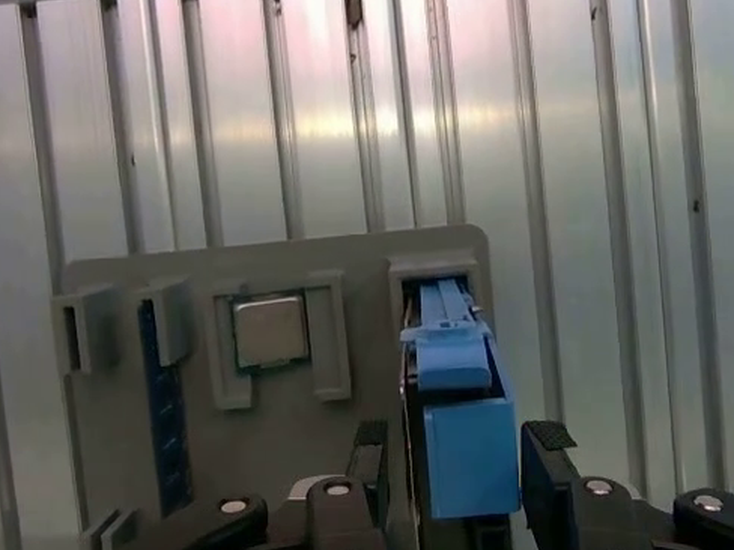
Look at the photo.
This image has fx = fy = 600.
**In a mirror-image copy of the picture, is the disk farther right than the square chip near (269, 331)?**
No.

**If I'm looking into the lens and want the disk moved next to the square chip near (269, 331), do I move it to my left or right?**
Right.

